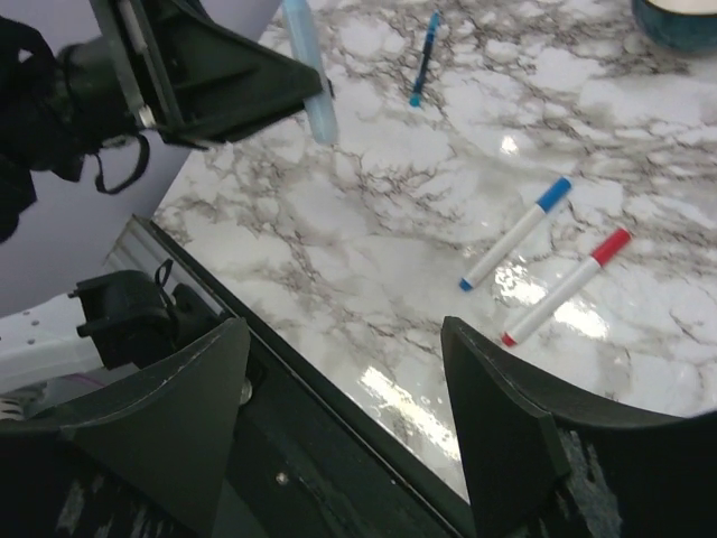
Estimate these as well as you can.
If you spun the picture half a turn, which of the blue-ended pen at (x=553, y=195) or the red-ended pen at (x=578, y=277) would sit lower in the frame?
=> the blue-ended pen
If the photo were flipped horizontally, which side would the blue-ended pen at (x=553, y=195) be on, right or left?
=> left
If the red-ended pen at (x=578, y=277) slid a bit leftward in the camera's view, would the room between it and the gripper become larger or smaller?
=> smaller
